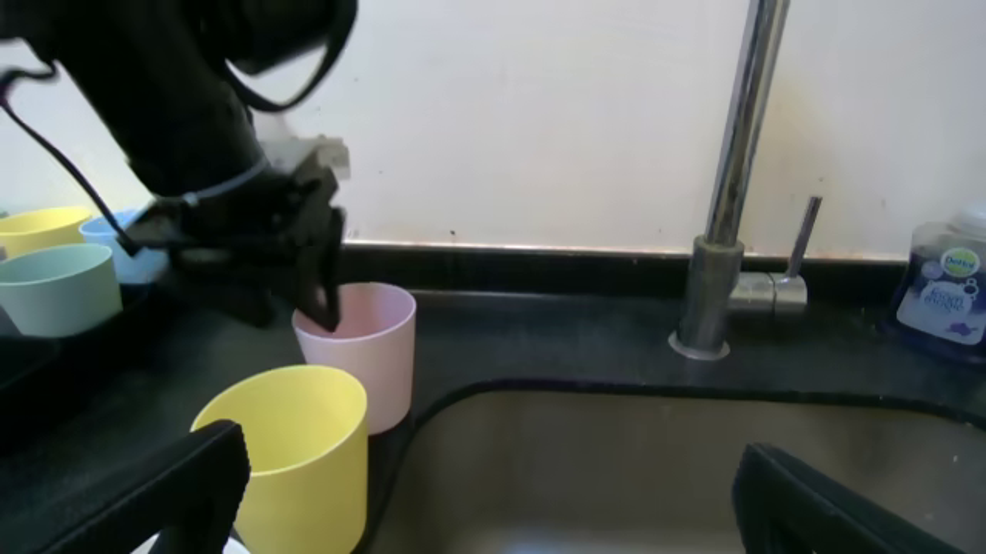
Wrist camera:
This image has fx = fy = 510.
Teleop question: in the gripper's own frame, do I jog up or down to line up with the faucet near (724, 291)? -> Down.
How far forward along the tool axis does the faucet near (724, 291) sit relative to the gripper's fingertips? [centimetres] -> 27.5cm.
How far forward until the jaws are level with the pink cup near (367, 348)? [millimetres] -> 166mm.
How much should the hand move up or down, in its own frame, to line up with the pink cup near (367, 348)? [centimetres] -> Down 9.5cm.
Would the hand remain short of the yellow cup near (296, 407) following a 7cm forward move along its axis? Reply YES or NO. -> YES.
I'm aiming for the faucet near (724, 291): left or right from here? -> Right.
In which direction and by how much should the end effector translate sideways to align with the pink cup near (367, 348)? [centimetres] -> Left 7.4cm.
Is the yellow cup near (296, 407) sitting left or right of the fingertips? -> Left.
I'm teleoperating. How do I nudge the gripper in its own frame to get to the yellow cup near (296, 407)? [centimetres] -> Left 10.4cm, down 10.5cm, forward 12.8cm.
